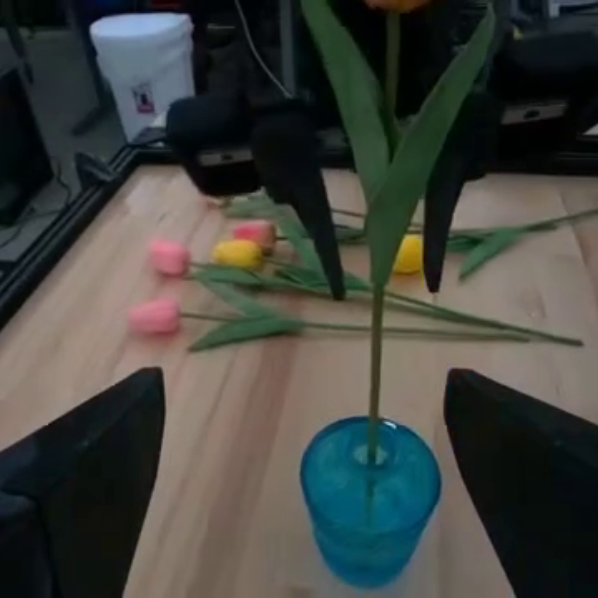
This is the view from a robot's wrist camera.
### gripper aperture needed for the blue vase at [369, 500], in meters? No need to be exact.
The blue vase at [369, 500] is roughly 0.07 m across.

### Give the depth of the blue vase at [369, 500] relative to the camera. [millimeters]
The camera sees the blue vase at [369, 500] at a depth of 263 mm.

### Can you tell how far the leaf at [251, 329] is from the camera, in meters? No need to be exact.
In this image, the depth of the leaf at [251, 329] is roughly 0.46 m.

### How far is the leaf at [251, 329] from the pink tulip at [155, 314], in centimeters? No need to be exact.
The distance separating the leaf at [251, 329] and the pink tulip at [155, 314] is roughly 8 cm.

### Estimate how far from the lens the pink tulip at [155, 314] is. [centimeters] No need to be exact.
Measured from the camera, the pink tulip at [155, 314] is 46 cm away.

